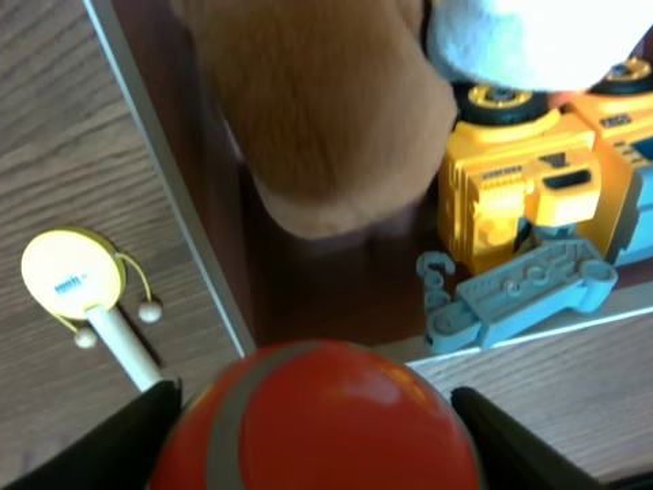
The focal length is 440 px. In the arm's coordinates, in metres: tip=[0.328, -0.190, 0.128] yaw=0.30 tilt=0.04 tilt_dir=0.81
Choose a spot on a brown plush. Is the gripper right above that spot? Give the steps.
Brown plush: pixel (316, 124)
Where the gripper would land: (308, 197)
Gap right in the image ≈ 0.001 m
Gap up in the image ≈ 0.049 m
Image right, in the arm's axes = (cos(yaw), sin(yaw)) = (cos(0.30), sin(0.30)) = (0.955, 0.296)
Image up, in the arm's axes = (-sin(yaw), cos(yaw)) = (-0.296, 0.955)
Move = gap right × image right + gap up × image up = 0.001 × (0.955, 0.296) + 0.049 × (-0.296, 0.955) = (-0.014, 0.047) m
New position = tip + move = (0.328, -0.190) + (-0.014, 0.047) = (0.314, -0.143) m
Length of the move = √((-0.014)² + 0.047²) = 0.049 m
Lined up (within 0.02 m)? 0.049 ≥ 0.02, so no
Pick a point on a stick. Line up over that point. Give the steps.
Stick: pixel (71, 272)
Where the gripper would land: (308, 197)
Gap right in the image ≈ -0.120 m
Gap up in the image ≈ -0.037 m
Image right, in the arm's axes = (cos(yaw), sin(yaw)) = (cos(0.30), sin(0.30)) = (0.955, 0.296)
Image up, in the arm's axes = (-sin(yaw), cos(yaw)) = (-0.296, 0.955)
Move = gap right × image right + gap up × image up = -0.120 × (0.955, 0.296) + (-0.037) × (-0.296, 0.955) = (-0.104, -0.071) m
New position = tip + move = (0.328, -0.190) + (-0.104, -0.071) = (0.224, -0.261) m
Length of the move = √((-0.104)² + (-0.071)²) = 0.126 m
Lined up to begin with (within 0.02 m)? 0.126 ≥ 0.02, so no
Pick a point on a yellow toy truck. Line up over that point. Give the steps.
Yellow toy truck: pixel (574, 164)
Where the gripper would land: (308, 197)
Gap right in the image ≈ 0.086 m
Gap up in the image ≈ 0.035 m
Image right, in the arm's axes = (cos(yaw), sin(yaw)) = (cos(0.30), sin(0.30)) = (0.955, 0.296)
Image up, in the arm's axes = (-sin(yaw), cos(yaw)) = (-0.296, 0.955)
Move = gap right × image right + gap up × image up = 0.086 × (0.955, 0.296) + 0.035 × (-0.296, 0.955) = (0.072, 0.059) m
New position = tip + move = (0.328, -0.190) + (0.072, 0.059) = (0.400, -0.131) m
Length of the move = √(0.072² + 0.059²) = 0.093 m
Lined up to begin with (within 0.02 m)? 0.093 ≥ 0.02, so no
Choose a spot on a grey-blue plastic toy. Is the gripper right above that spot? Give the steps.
Grey-blue plastic toy: pixel (520, 285)
Where the gripper would land: (308, 197)
Gap right in the image ≈ 0.065 m
Gap up in the image ≈ 0.002 m
Image right, in the arm's axes = (cos(yaw), sin(yaw)) = (cos(0.30), sin(0.30)) = (0.955, 0.296)
Image up, in the arm's axes = (-sin(yaw), cos(yaw)) = (-0.296, 0.955)
Move = gap right × image right + gap up × image up = 0.065 × (0.955, 0.296) + 0.002 × (-0.296, 0.955) = (0.061, 0.021) m
New position = tip + move = (0.328, -0.190) + (0.061, 0.021) = (0.389, -0.169) m
Length of the move = √(0.061² + 0.021²) = 0.065 m
Lined up (within 0.02 m)? 0.065 ≥ 0.02, so no
